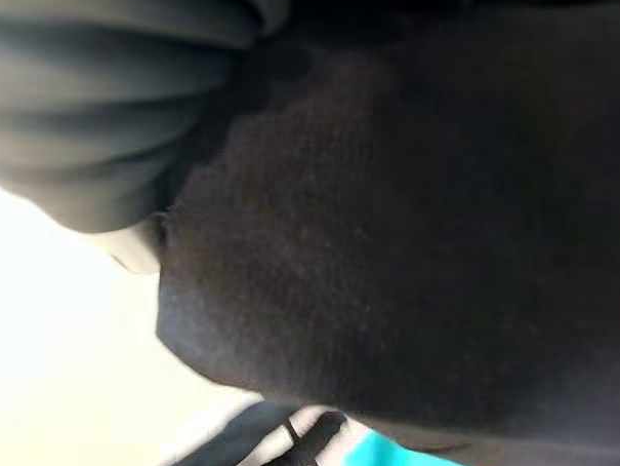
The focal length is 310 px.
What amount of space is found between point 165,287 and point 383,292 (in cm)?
4.9

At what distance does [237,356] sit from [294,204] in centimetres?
3.4

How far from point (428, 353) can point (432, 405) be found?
1.1 cm

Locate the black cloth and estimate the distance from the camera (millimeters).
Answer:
[410,239], 56 millimeters

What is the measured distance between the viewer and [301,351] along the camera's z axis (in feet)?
0.200

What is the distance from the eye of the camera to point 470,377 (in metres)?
0.066

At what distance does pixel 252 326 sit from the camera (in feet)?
0.201

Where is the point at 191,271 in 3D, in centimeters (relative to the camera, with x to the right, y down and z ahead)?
(-2.5, 0.8, 6.4)

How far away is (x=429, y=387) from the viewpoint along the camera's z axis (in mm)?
61

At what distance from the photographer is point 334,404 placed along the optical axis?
0.062 metres

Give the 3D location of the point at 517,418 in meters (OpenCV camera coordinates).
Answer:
(0.044, 0.040, 0.066)

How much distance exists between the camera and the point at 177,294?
0.066 meters

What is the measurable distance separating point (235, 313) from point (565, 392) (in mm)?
72

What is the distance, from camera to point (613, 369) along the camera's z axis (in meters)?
0.056

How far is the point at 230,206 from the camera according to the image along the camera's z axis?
0.201 ft
